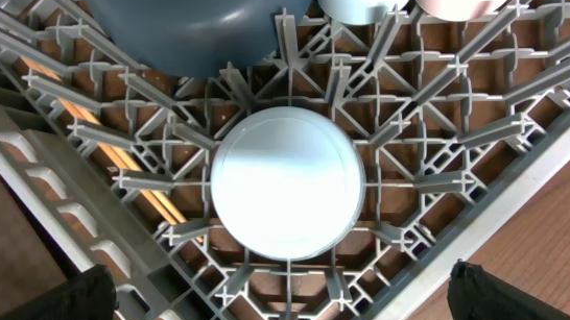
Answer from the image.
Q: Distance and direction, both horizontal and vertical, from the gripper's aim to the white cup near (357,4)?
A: Right by 60 mm, up by 79 mm
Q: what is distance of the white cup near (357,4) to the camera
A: 248 mm
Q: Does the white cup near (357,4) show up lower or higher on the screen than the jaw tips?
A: Higher
